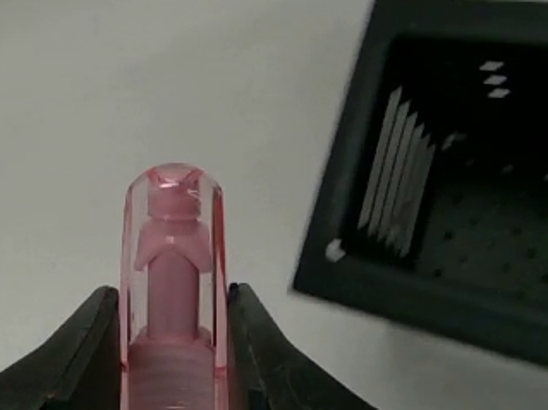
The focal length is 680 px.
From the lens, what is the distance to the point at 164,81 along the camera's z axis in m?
0.42

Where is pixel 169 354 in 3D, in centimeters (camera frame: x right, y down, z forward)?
(-2.2, 3.1, 14.1)

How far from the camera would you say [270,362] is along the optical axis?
0.10m

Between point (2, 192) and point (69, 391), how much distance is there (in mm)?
408

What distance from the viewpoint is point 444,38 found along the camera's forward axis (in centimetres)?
22.3

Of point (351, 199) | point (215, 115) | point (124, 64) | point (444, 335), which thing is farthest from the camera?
point (124, 64)

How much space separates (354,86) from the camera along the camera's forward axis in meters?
0.23

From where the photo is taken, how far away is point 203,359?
14.3 centimetres

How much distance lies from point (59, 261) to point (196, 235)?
311mm

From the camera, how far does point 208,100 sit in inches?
16.05

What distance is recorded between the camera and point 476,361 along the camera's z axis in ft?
1.04

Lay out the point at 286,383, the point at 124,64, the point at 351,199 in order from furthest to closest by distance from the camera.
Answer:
the point at 124,64 → the point at 351,199 → the point at 286,383

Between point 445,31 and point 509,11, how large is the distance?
0.02 metres

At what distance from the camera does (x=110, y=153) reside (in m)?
0.43

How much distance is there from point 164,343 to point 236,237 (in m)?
0.24

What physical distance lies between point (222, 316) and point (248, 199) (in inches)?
9.36

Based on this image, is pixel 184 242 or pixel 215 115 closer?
pixel 184 242

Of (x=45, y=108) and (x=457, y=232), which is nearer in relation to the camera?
(x=457, y=232)

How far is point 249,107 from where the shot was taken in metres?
0.40

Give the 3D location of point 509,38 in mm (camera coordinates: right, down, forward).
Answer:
(71, -51, 214)

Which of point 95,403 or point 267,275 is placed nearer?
point 95,403

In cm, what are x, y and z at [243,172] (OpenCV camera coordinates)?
(-1.8, -1.8, 38.7)

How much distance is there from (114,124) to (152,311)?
0.31 metres
